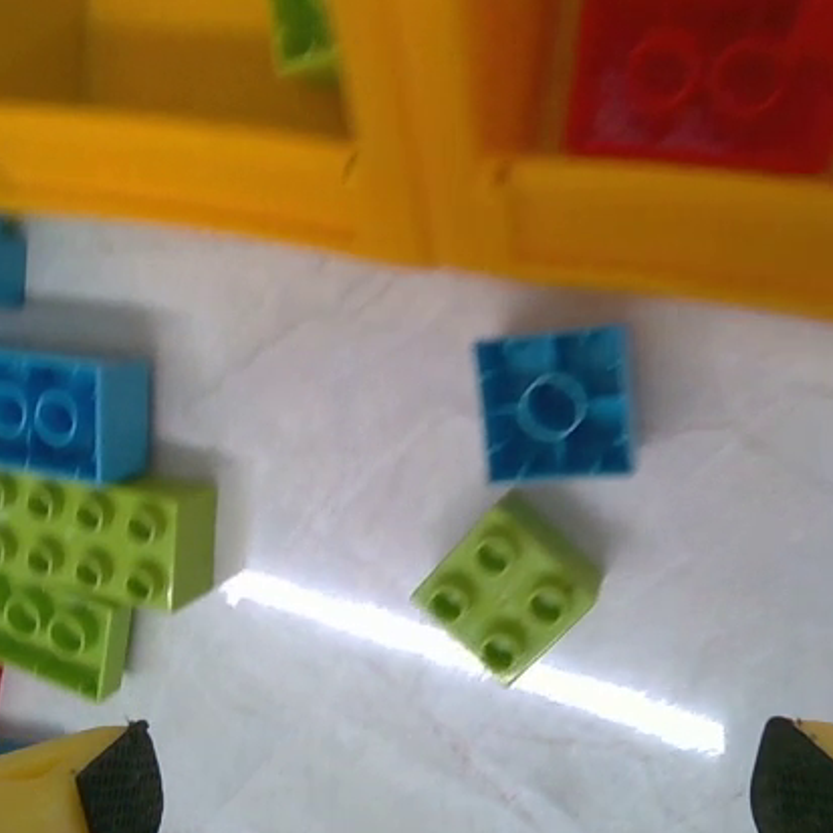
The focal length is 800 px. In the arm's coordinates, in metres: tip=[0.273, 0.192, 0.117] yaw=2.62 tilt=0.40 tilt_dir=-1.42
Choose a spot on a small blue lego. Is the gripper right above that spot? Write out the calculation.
Small blue lego: at (555, 400)
Where the gripper would land: (554, 567)
Offset right in the picture ≈ 0.000 m
Offset up in the picture ≈ 0.037 m
Picture right, in the arm's axes = (cos(yaw), sin(yaw)) = (cos(2.62), sin(2.62)) = (-0.867, 0.498)
Picture up, in the arm's axes = (-sin(yaw), cos(yaw)) = (-0.498, -0.867)
Move = offset right × picture right + offset up × picture up = 0.000 × (-0.867, 0.498) + 0.037 × (-0.498, -0.867) = (-0.018, -0.032) m
Goal = tip + move = (0.273, 0.192) + (-0.018, -0.032) = (0.255, 0.160) m
Length of the move = √((-0.018)² + (-0.032)²) = 0.037 m
Lined up (within 0.02 m)? 0.037 ≥ 0.02, so no
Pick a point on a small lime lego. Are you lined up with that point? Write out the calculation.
Small lime lego: at (507, 583)
Where the gripper would land: (554, 567)
Offset right in the picture ≈ -0.011 m
Offset up in the picture ≈ -0.005 m
Picture right, in the arm's axes = (cos(yaw), sin(yaw)) = (cos(2.62), sin(2.62)) = (-0.867, 0.498)
Picture up, in the arm's axes = (-sin(yaw), cos(yaw)) = (-0.498, -0.867)
Move = offset right × picture right + offset up × picture up = -0.011 × (-0.867, 0.498) + (-0.005) × (-0.498, -0.867) = (0.012, -0.001) m
Goal = tip + move = (0.273, 0.192) + (0.012, -0.001) = (0.285, 0.191) m
Length of the move = √(0.012² + (-0.001)²) = 0.012 m
Lined up (within 0.02 m)? 0.012 < 0.02, so yes
